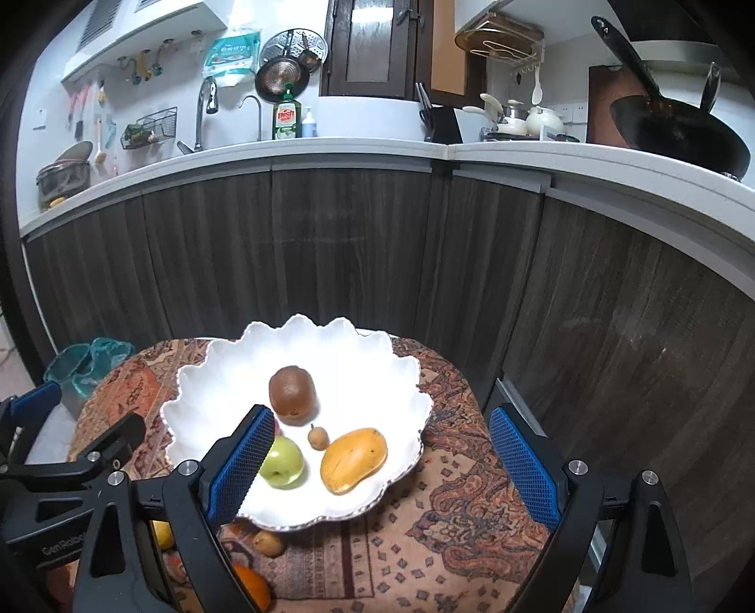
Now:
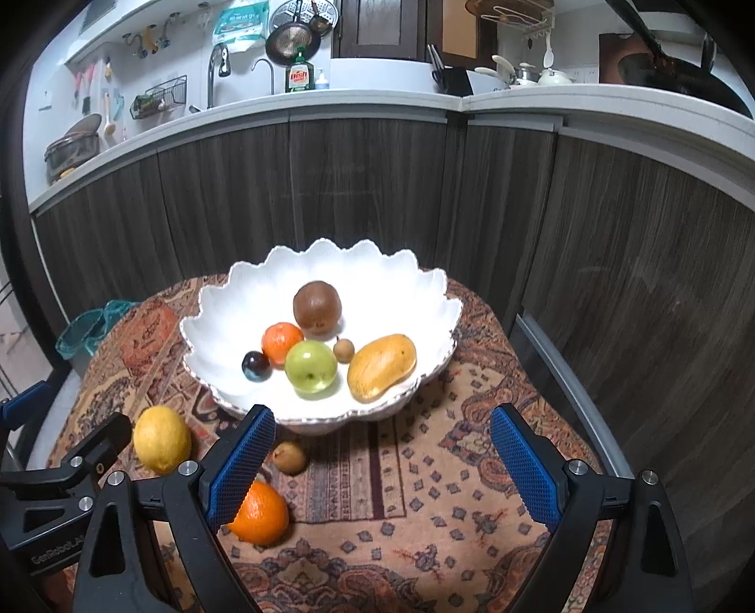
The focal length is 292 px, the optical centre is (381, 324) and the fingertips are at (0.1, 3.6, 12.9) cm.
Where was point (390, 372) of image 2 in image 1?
[360, 470]
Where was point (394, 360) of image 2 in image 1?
[364, 459]
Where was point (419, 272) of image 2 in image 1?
[393, 357]
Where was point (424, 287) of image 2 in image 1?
[398, 375]
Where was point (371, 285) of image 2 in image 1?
[347, 366]
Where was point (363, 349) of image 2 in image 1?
[335, 444]
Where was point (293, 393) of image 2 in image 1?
[267, 485]
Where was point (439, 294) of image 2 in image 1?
[411, 385]
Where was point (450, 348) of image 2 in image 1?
[418, 448]
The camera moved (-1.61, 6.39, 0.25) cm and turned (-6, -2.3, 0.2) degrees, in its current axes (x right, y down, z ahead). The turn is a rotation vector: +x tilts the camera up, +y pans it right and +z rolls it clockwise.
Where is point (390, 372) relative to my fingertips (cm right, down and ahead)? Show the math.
Match in image 1: (360, 470)
Lens distortion: too large to triangulate
Depth by eye ≈ 24.9 cm
Right of the camera = (x - centre x) × depth / focal length = (390 - 381) × 24.9 / 292 = 0.8 cm
Down from the camera = (y - centre y) × depth / focal length = (372 - 324) × 24.9 / 292 = 4.1 cm
Offset = (right, down, depth) - fingertips = (0.8, 4.1, 24.9) - (0.1, 3.6, 12.9) = (0.7, 0.5, 12.0) cm
Would closing now pinch that exact spot? no
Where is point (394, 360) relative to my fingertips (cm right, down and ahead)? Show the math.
Match in image 1: (364, 459)
Lens distortion: too large to triangulate
Depth by eye ≈ 25.2 cm
Right of the camera = (x - centre x) × depth / focal length = (394 - 381) × 25.2 / 292 = 1.1 cm
Down from the camera = (y - centre y) × depth / focal length = (360 - 324) × 25.2 / 292 = 3.1 cm
Offset = (right, down, depth) - fingertips = (1.1, 3.1, 25.2) - (0.1, 3.6, 12.9) = (1.0, -0.5, 12.3) cm
Would closing now pinch that exact spot? no
